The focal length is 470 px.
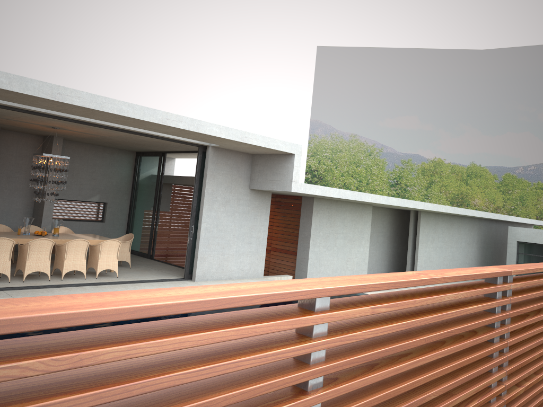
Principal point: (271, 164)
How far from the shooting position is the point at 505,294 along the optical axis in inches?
116

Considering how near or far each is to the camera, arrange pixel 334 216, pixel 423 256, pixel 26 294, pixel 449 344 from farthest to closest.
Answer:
pixel 423 256
pixel 334 216
pixel 26 294
pixel 449 344

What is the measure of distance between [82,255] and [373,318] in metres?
9.26

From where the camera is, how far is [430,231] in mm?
19867

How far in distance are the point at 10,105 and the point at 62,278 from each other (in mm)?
3662

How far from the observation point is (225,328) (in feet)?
4.09

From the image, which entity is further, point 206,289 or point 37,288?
point 37,288

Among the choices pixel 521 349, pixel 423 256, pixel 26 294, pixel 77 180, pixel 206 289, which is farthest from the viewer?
pixel 423 256

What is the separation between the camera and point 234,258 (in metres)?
12.0

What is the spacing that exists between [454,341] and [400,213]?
1928 cm

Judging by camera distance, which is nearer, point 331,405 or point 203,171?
point 331,405

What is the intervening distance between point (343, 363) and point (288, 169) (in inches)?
387

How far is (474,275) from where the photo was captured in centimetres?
245

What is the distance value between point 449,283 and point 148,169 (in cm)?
1403

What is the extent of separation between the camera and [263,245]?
12.7 metres

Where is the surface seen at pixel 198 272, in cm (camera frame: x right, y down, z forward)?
(-174, 258, 1118)

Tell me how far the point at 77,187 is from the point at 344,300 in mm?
13538

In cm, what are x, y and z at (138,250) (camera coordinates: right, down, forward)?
(-412, 268, 1448)

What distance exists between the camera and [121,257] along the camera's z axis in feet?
38.6

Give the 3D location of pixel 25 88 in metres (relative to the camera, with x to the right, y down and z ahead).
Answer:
(-3.67, -1.13, 6.99)

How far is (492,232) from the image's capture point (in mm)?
25167

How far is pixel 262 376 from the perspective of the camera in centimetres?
139

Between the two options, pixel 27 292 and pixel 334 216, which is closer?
pixel 27 292
